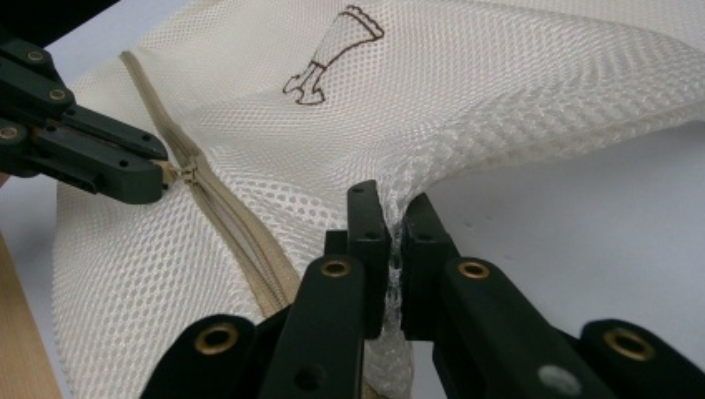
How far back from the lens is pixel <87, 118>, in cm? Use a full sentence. As far as I can tell, pixel <87, 118> is 15.2 cm from the camera.
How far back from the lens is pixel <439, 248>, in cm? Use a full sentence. As far as I can tell, pixel <439, 248> is 7.6 cm from the camera.
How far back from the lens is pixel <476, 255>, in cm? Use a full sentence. As far as I can tell, pixel <476, 255> is 16.8 cm from the camera.
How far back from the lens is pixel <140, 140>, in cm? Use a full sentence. As far as I can tell, pixel <140, 140> is 15.8 cm from the camera.
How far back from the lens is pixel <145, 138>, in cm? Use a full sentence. As far as I can tell, pixel <145, 138> is 16.2 cm from the camera.
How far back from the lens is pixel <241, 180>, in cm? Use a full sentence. As far as I can tell, pixel <241, 180> is 16.0 cm from the camera.
